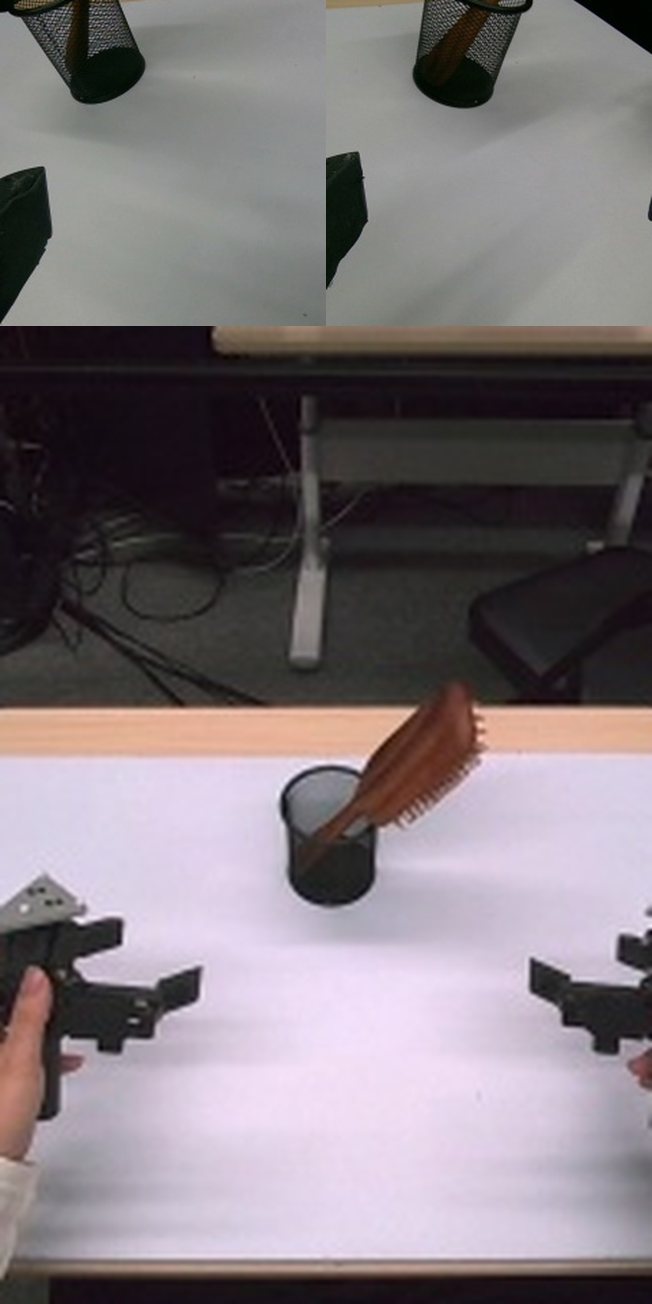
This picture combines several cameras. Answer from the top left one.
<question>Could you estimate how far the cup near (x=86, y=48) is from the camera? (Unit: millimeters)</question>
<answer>About 259 mm</answer>
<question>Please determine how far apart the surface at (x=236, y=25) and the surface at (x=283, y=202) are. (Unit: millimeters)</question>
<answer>About 203 mm</answer>
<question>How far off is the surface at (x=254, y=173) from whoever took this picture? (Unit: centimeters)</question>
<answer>About 20.1 cm</answer>
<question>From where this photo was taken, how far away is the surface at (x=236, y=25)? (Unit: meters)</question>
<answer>About 0.306 m</answer>
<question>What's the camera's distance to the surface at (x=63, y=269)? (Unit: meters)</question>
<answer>About 0.201 m</answer>
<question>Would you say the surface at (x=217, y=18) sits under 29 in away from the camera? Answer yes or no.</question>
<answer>Yes</answer>
